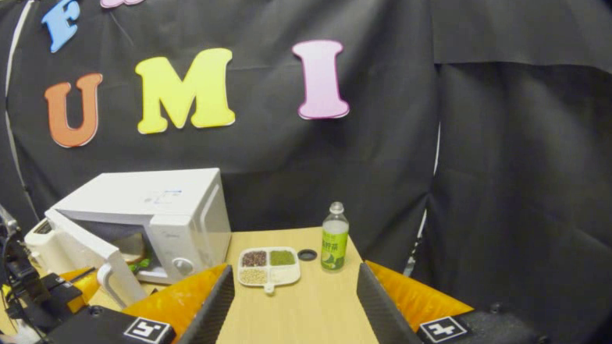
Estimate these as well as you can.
the spot at <260, 221> camera distance (meters): 0.908
relative depth the spot at <307, 87> wrt the spot at <183, 177> (meters): 0.164
nearest pick (the spot at <238, 207>, the spot at <246, 43>): spot at <246, 43>
depth of the spot at <479, 235> (meters): 0.687
the spot at <346, 69> range from camera (meters): 0.763
estimated 3D distance, the spot at <183, 177> to the spot at <260, 221> (meters): 0.385
the spot at <479, 235>–the spot at <238, 207> distance (meters): 0.875
